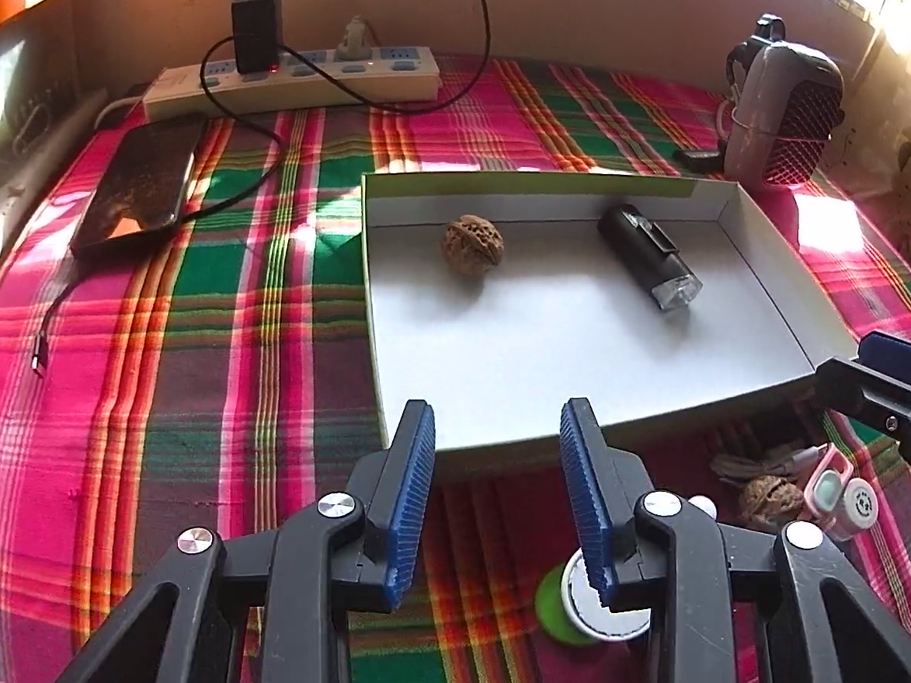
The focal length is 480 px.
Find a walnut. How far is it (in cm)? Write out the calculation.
Position in the image: (471, 245)
Edges: (450, 224), (493, 270)
Size in pixels = sqrt((493 - 450)^2 + (270 - 224)^2) = 63 px
Physical size: about 3.0 cm
Depth = focal length * physical size / size in pixels = 480 * 3.0 / 63 = 22.9 cm
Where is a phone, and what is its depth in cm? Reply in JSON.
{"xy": [139, 187], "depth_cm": 23.3}
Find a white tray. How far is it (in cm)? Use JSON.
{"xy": [535, 362], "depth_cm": 20.8}
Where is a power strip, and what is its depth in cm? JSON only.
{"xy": [294, 78], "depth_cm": 32.7}
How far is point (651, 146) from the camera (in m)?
0.387
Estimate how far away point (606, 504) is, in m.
0.077
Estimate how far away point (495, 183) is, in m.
0.247
